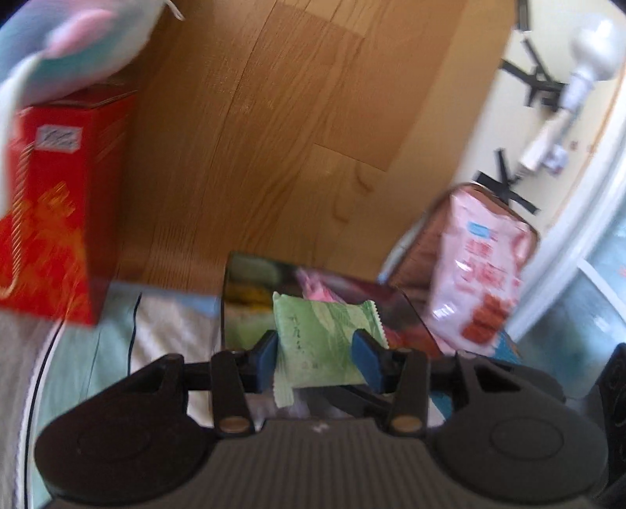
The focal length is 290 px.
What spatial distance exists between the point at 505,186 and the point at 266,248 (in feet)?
1.19

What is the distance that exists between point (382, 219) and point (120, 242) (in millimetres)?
300

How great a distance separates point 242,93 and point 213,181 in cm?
8.9

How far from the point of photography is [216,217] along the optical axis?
0.28 metres

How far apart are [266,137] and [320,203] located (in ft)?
0.31

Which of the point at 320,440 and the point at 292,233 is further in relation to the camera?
the point at 292,233

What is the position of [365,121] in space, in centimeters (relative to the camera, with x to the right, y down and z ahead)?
(4.3, -13.9, 24.9)

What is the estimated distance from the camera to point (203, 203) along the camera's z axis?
0.27 m

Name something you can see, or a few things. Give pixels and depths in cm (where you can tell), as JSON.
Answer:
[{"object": "pink snack bag", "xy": [481, 266], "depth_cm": 33.4}, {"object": "red box", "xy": [59, 196]}, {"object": "green snack packet", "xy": [325, 337]}, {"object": "dark glossy tray", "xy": [411, 309], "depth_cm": 30.0}]

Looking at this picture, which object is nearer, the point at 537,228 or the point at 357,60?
the point at 357,60

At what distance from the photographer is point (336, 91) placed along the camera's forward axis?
0.22 m

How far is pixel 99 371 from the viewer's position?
0.17 metres

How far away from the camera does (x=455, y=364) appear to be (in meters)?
0.09

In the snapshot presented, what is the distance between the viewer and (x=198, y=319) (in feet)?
0.86

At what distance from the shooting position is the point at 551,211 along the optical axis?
44.8 centimetres

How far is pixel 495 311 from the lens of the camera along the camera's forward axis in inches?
13.82

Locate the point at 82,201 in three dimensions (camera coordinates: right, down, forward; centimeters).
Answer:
(-15.5, -4.3, 13.8)

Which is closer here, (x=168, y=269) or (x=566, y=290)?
(x=168, y=269)
